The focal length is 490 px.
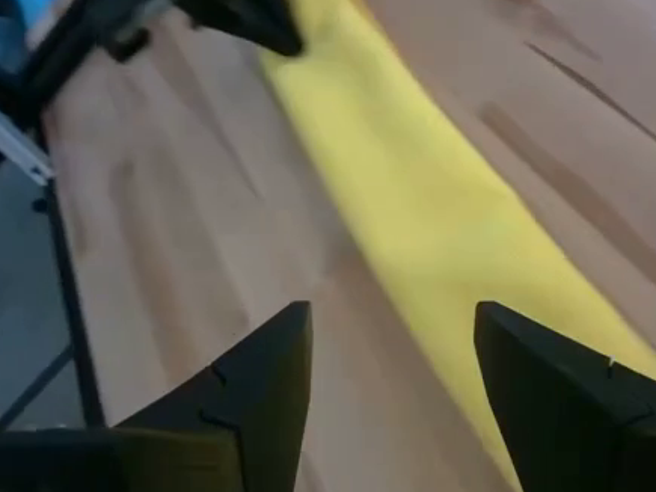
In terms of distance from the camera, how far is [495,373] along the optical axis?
0.307 ft

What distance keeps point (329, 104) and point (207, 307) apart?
0.510ft

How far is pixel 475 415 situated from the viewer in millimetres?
212

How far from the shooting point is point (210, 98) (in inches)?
15.78

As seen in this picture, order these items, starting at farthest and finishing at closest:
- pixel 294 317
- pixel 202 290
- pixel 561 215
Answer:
pixel 202 290 > pixel 561 215 > pixel 294 317

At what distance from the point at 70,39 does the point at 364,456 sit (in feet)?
1.797

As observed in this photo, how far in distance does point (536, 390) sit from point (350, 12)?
290 millimetres

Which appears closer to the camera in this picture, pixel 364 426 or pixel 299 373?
pixel 299 373

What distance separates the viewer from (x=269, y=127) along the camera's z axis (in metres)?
0.350

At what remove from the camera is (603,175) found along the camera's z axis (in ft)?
0.702

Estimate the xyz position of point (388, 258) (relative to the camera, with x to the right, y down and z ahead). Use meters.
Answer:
(0.032, 0.007, 0.254)

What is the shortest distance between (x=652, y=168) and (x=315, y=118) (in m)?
0.189

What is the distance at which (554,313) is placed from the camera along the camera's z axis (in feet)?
0.660

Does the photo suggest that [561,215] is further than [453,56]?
No

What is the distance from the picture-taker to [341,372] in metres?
0.263

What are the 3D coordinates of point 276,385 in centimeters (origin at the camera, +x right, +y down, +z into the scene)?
(-0.7, 2.0, 7.2)

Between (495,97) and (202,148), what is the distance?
0.749 ft

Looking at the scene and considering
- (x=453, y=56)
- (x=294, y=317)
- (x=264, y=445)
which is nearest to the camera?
(x=264, y=445)

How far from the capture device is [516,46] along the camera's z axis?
0.257m

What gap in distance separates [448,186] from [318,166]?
91 mm

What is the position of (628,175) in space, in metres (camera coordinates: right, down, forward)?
(0.134, -0.031, 0.208)

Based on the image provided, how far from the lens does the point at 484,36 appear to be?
26.9 centimetres
